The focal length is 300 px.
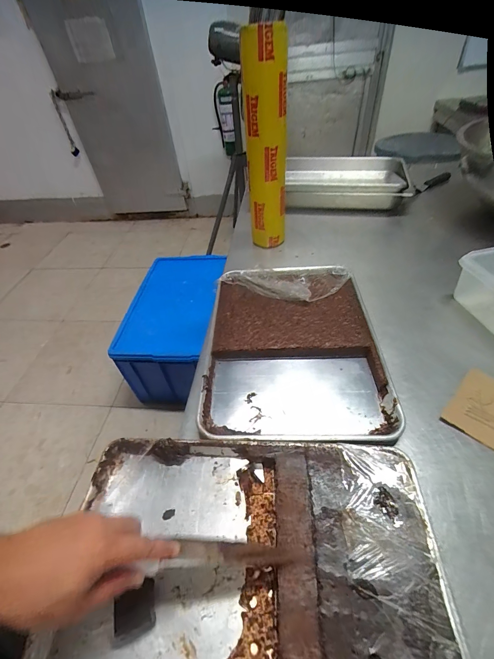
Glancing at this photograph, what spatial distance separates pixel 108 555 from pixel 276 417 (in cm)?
29.7

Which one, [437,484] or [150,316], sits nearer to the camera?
[437,484]

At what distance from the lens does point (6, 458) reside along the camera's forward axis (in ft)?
4.431

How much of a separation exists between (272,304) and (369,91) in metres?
2.423

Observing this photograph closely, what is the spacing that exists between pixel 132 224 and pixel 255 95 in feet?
6.843

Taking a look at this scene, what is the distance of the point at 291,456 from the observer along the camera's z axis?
0.435 meters

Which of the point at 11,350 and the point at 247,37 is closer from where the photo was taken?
the point at 247,37

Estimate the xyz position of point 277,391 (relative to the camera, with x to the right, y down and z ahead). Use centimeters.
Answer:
(5.5, 11.2, 54.5)

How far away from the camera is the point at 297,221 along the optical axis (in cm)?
103.0

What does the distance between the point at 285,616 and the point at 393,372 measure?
391 millimetres

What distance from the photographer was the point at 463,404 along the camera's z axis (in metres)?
0.494

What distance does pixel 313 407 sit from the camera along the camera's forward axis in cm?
51.6

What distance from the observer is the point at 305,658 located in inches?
11.67

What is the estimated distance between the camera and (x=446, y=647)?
0.955 feet

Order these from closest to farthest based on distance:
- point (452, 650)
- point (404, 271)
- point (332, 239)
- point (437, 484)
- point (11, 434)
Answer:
point (452, 650)
point (437, 484)
point (404, 271)
point (332, 239)
point (11, 434)

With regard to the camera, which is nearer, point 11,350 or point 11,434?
point 11,434

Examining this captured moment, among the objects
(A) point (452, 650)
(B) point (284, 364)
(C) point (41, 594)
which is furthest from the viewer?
(B) point (284, 364)

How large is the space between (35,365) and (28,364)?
0.138 ft

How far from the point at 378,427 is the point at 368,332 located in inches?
7.45

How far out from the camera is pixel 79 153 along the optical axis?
2.161m

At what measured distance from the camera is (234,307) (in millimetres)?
677

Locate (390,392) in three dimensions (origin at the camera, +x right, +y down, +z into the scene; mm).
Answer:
(241, 106, 506)

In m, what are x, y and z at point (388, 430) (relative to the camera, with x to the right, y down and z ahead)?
(0.220, 0.157, 0.469)
